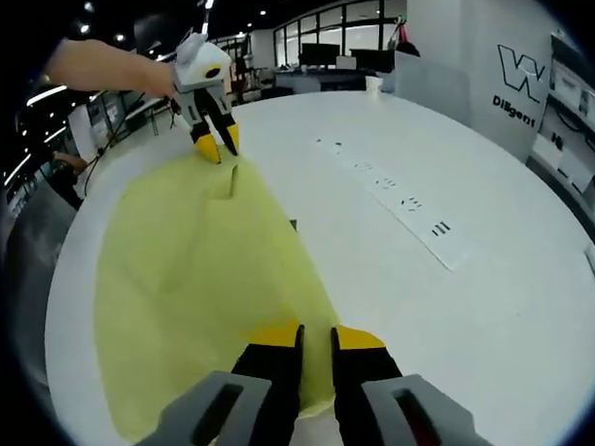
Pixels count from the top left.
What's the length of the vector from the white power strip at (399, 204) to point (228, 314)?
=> Somewhere around 189 millimetres.
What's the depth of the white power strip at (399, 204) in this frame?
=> Roughly 198 millimetres.
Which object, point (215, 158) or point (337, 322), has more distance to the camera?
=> Looks like point (215, 158).
